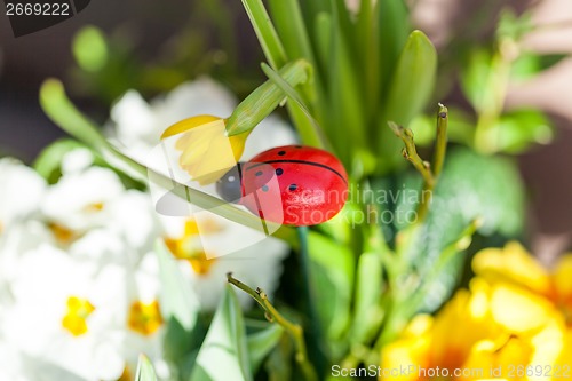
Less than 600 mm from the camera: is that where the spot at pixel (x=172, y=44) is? Yes
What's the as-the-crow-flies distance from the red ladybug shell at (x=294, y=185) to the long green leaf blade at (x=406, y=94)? 76 mm
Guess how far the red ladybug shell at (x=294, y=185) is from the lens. 309 mm
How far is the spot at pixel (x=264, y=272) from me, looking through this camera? 396 mm
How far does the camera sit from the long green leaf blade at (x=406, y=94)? 367 mm
